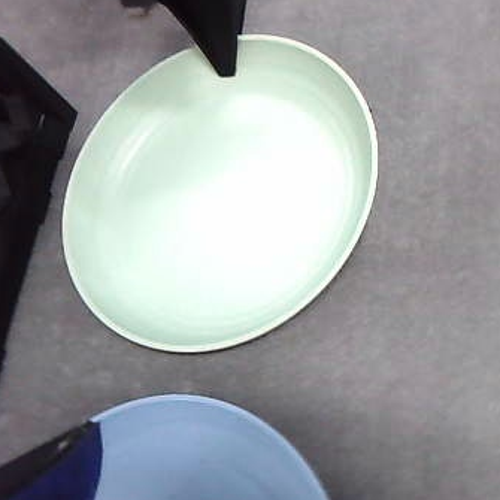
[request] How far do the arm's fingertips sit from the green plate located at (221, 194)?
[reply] 12 in
